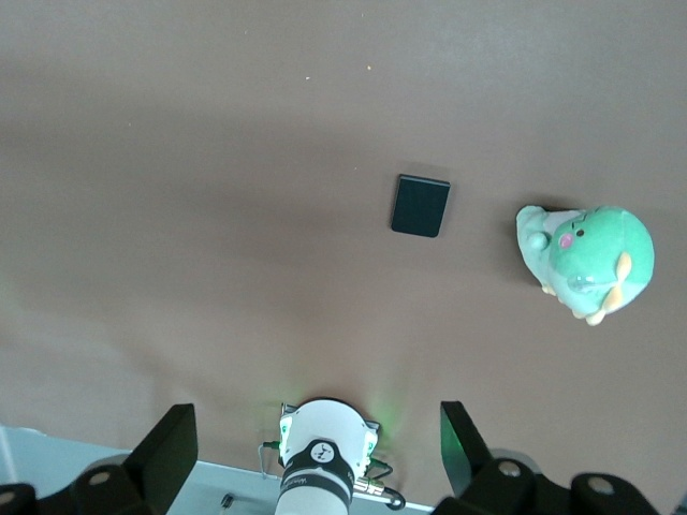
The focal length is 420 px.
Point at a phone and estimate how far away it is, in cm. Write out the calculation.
Pixel: (419, 204)
Edge pixels: (414, 234), (424, 178)
Size in pixels = sqrt((424 - 414)^2 + (234 - 178)^2) = 57 px
Actual size: about 8.3 cm
Depth = focal length * actual size / size in pixels = 420 * 8.3 / 57 = 61.2 cm
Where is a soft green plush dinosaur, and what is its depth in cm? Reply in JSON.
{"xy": [588, 259], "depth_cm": 44.3}
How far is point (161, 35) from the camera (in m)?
0.558
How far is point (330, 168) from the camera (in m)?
0.605
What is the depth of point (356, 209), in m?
0.625
